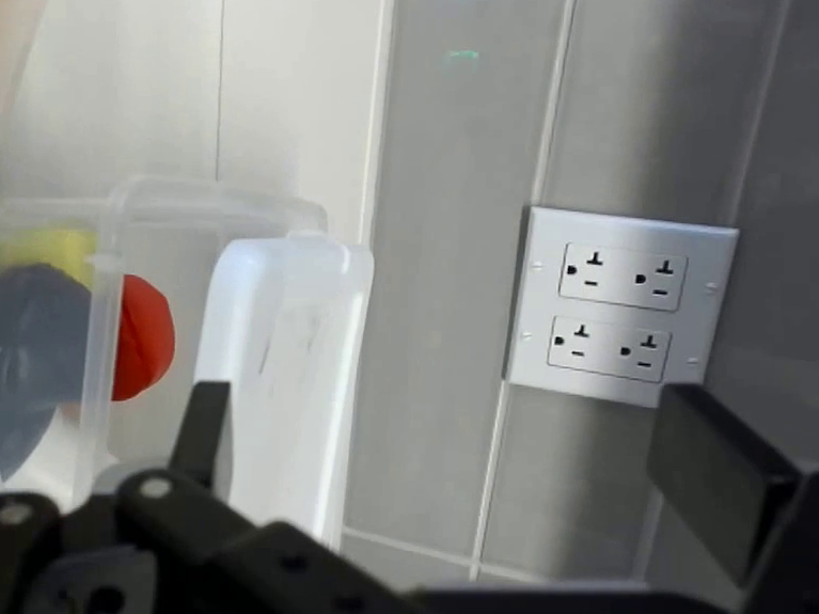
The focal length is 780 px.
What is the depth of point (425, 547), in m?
0.550
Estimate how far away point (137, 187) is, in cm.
42.2
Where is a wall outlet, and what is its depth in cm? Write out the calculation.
Pixel: (613, 276)
Edge pixels: (619, 303), (626, 250)
Apparent size = √((626 − 619)² + (303 − 250)²) = 53 px
Physical size ≈ 3.1 cm
Distance = focal length × physical size / apparent size = 780 × 3.1 / 53 = 45.6 cm
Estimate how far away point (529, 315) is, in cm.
48.1
